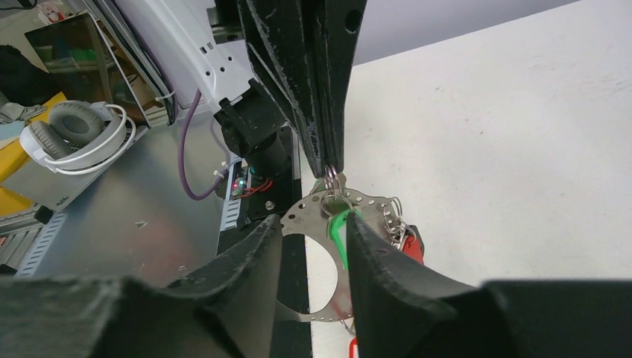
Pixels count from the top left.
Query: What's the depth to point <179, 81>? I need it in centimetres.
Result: 72.8 cm
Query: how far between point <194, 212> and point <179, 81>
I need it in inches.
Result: 14.6 in
